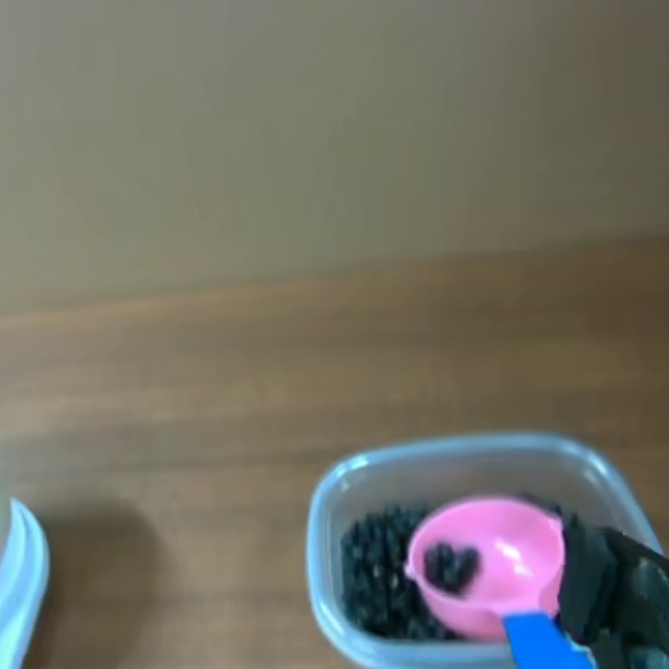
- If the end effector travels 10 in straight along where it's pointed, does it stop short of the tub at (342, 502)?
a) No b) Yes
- a)
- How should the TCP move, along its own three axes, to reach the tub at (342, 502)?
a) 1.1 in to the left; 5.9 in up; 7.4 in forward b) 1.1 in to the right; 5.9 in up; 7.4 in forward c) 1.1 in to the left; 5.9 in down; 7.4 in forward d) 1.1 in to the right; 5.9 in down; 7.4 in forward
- d)
